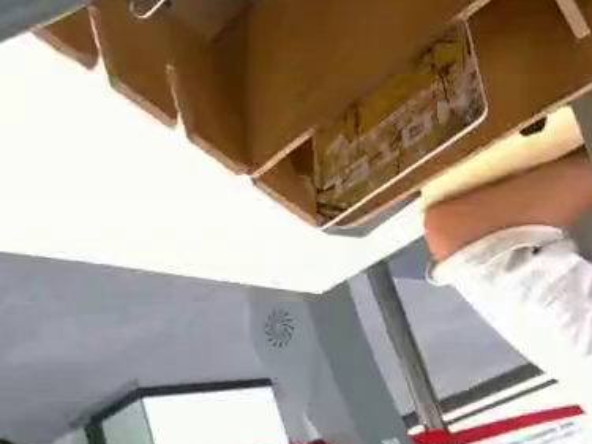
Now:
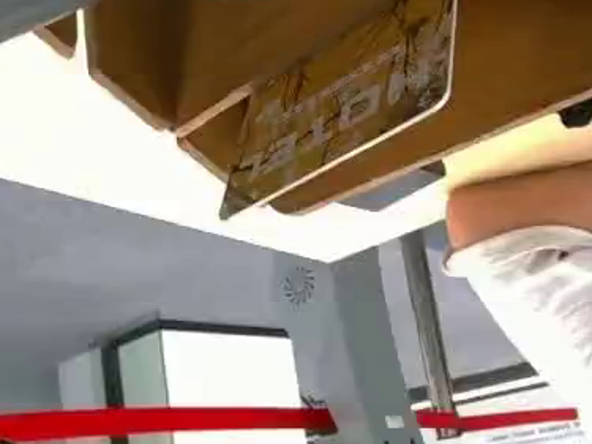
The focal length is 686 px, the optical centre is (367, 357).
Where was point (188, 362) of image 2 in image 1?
[173, 424]
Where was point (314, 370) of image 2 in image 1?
[305, 408]
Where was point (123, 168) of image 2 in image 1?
[137, 229]
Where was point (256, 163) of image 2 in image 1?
[337, 183]
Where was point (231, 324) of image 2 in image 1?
[210, 381]
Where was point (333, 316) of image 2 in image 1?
[317, 351]
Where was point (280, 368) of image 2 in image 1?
[264, 417]
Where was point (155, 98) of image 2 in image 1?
[235, 150]
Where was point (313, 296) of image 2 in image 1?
[294, 336]
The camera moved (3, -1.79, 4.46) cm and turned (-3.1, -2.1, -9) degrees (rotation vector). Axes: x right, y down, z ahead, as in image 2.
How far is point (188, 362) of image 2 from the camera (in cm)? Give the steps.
Same point in image 1: (173, 424)
Lens distortion: small
Corrected for the turn = (173, 424) rotated by (3.1, 2.1, 9) degrees = (195, 358)
Disparity in x = 195 − 188 = 7 px, too small to triangulate
Estimated depth ≈ 352.2 cm
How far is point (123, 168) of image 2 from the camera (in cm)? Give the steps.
Same point in image 1: (137, 229)
Lens distortion: small
Corrected for the turn = (137, 229) rotated by (3.1, 2.1, 9) degrees = (187, 159)
Disparity in x = 187 − 123 = 64 px
Pixels from centre = 187 − 367 = -180 px
Depth = (focal length × move right − pixels from centre × move ahead) ÷ disparity = (686 × 3 − (-180) × 4.46) ÷ 64 = (2058 − (-802.8)) ÷ 64 = 2860.8 ÷ 64 = 44.7 cm
